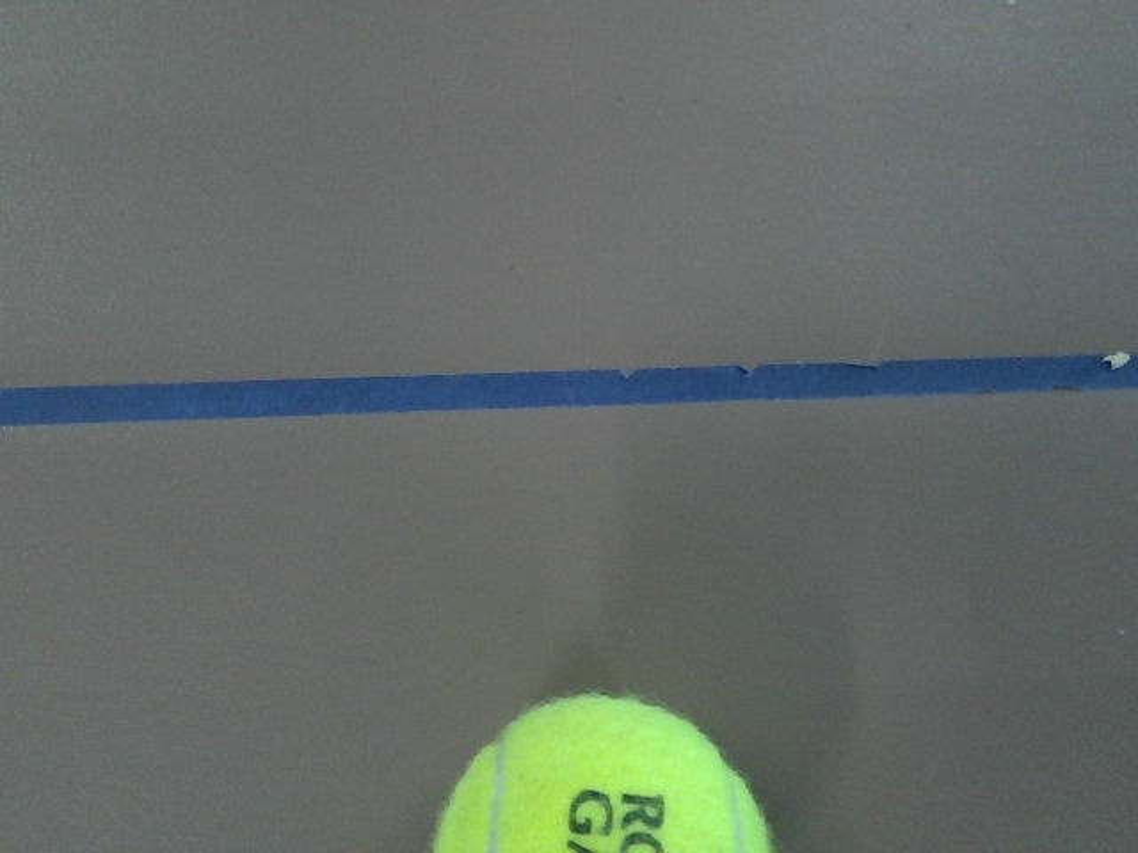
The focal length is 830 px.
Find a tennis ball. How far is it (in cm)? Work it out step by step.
Position in the image: (591, 773)
Edge pixels: (464, 773), (735, 773)
Size in the image = 735 - 464 = 271 px
True size ≈ 5.5 cm
Distance from the camera = focal length × true size / size in the image = 830 × 5.5 / 271 = 16.8 cm
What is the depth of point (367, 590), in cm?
21.4
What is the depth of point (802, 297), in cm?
22.8
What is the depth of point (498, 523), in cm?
21.7
